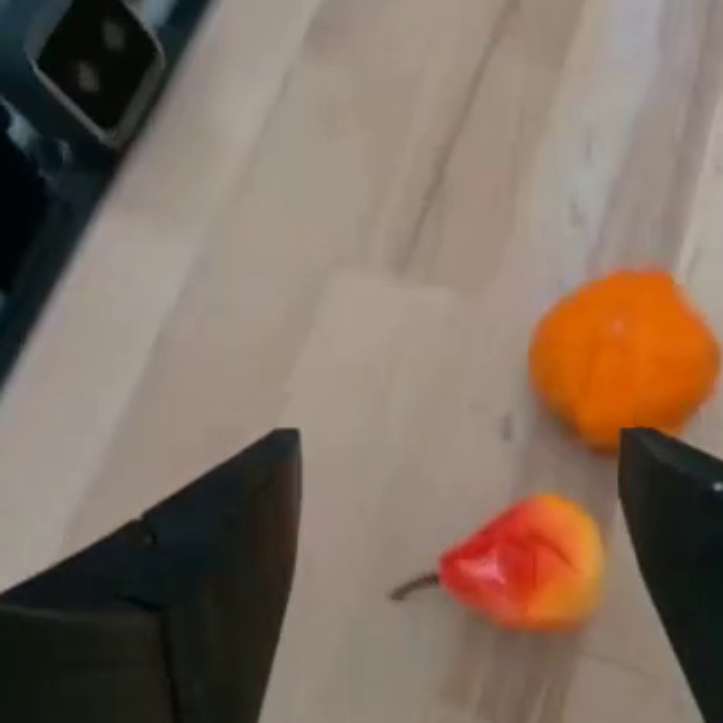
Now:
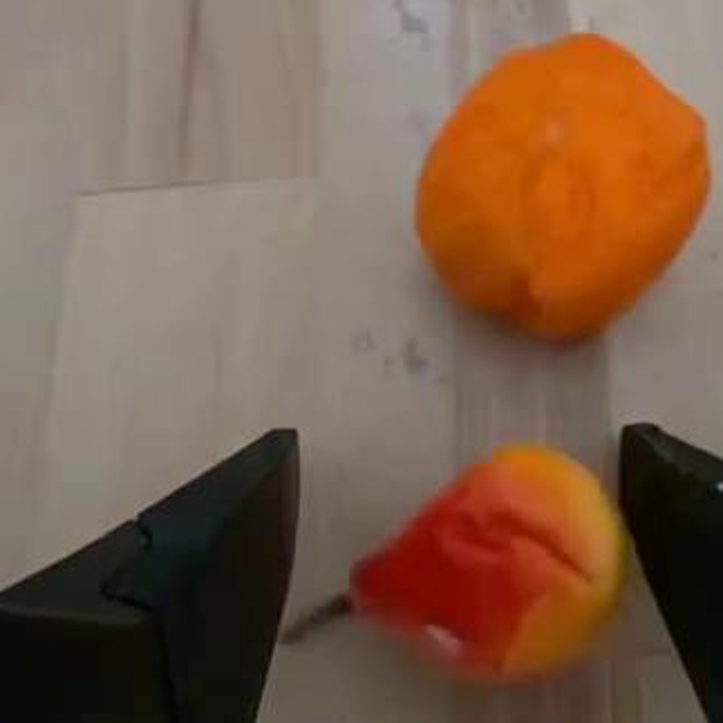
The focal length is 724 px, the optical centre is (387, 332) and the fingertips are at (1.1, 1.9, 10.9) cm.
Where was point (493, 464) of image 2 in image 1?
[532, 501]
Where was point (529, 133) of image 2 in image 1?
[603, 324]
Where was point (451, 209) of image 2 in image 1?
[546, 352]
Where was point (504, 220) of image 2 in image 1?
[574, 369]
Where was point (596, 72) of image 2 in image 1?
[653, 300]
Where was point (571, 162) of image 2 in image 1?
[623, 348]
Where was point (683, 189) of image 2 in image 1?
[686, 383]
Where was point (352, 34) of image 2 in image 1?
[537, 212]
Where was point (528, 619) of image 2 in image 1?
[543, 594]
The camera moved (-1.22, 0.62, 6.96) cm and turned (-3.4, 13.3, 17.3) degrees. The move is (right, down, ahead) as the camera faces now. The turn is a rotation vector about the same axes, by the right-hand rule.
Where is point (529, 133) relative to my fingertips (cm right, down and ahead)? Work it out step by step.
In image 1: (603, 324)
Lens distortion: small
With the camera's turn undone = (603, 324) rotated by (3.4, -13.3, -17.3) degrees = (414, 246)
Parallax in x = 414 − 529 = -115 px
Pixels from centre = 414 − 387 = 27 px
Depth = (focal length × move right − pixels from centre × move ahead) ÷ parallax = (724 × (-1.22) − 27 × 6.96) ÷ (-115) = (-883.28 − 187.92) ÷ (-115) = -1071.2 ÷ (-115) = 9.3 cm
Right of the camera = (x − centre x) × depth ÷ focal length = (529 − 387) × 9.3 ÷ 724 = 1.8 cm
Down from the camera = (y − centre y) × depth ÷ focal length = (133 − 332) × 9.3 ÷ 724 = -2.6 cm
From the fingertips = (right, down, depth) − fingertips = (1.8, -2.6, 9.3) − (1.1, 1.9, 10.9) = (0.7, -4.5, -1.6) cm
Between the fingers? no
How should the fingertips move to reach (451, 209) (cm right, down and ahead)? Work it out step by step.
In image 1: (546, 352)
Lens distortion: small
With the camera's turn undone = (546, 352) rotated by (3.4, -13.3, -17.3) degrees = (370, 287)
Parallax in x = 370 − 451 = -81 px
Pixels from centre = 370 − 387 = -17 px
Depth = (focal length × move right − pixels from centre × move ahead) ÷ parallax = (724 × (-1.22) − (-17) × 6.96) ÷ (-81) = (-883.28 − (-118.32)) ÷ (-81) = -764.96 ÷ (-81) = 9.4 cm
Right of the camera = (x − centre x) × depth ÷ focal length = (451 − 387) × 9.4 ÷ 724 = 0.8 cm
Down from the camera = (y − centre y) × depth ÷ focal length = (209 − 332) × 9.4 ÷ 724 = -1.6 cm
From the fingertips = (right, down, depth) − fingertips = (0.8, -1.6, 9.4) − (1.1, 1.9, 10.9) = (-0.3, -3.5, -1.5) cm
Between the fingers? no
